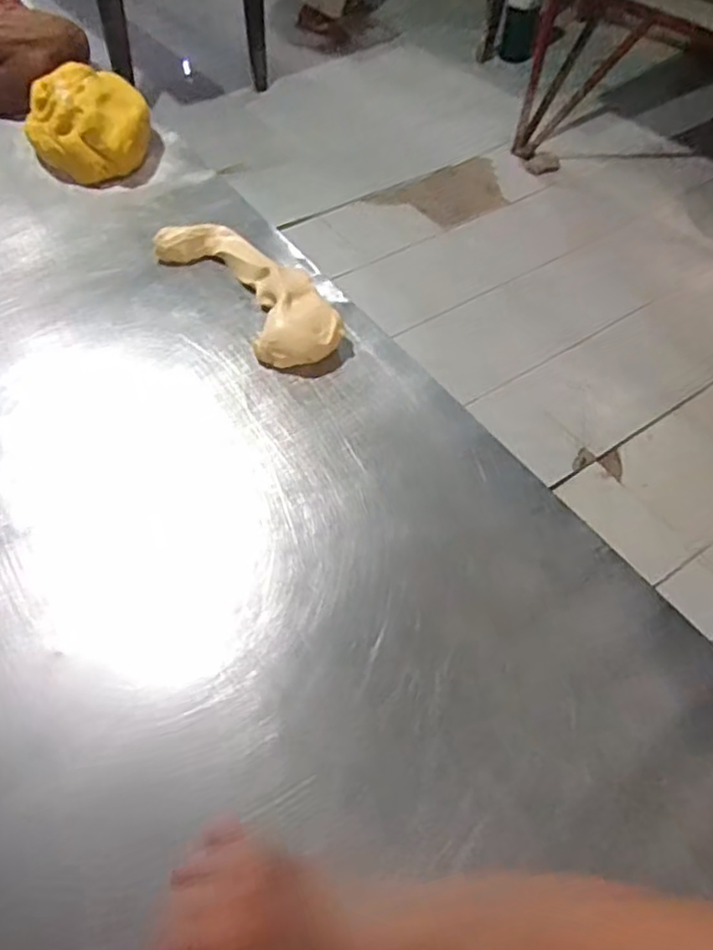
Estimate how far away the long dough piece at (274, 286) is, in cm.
80.7
